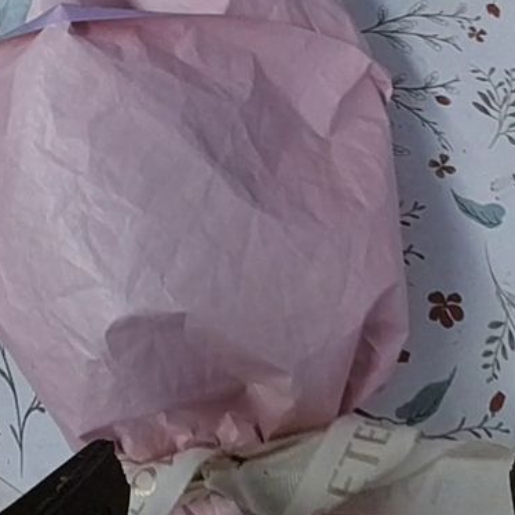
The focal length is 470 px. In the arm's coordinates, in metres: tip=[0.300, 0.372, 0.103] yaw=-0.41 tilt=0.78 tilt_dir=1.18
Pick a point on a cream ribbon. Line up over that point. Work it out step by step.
Cream ribbon: pixel (364, 468)
Spot straight below the gripper: (321, 458)
Gap right in the image ≈ 0.010 m
Gap up in the image ≈ -0.003 m
Image right, in the arm's axes = (cos(yaw), sin(yaw)) = (cos(-0.41), sin(-0.41)) = (0.917, -0.399)
Image up, in the arm's axes = (-sin(yaw), cos(yaw)) = (0.399, 0.917)
Move = gap right × image right + gap up × image up = 0.010 × (0.917, -0.399) + (-0.003) × (0.399, 0.917) = (0.008, -0.007) m
Goal = tip + move = (0.300, 0.372) + (0.008, -0.007) = (0.308, 0.365) m
Distance to move = √(0.008² + (-0.007)²) = 0.011 m
Lined up already (within 0.02 m)? 0.011 < 0.02, so yes
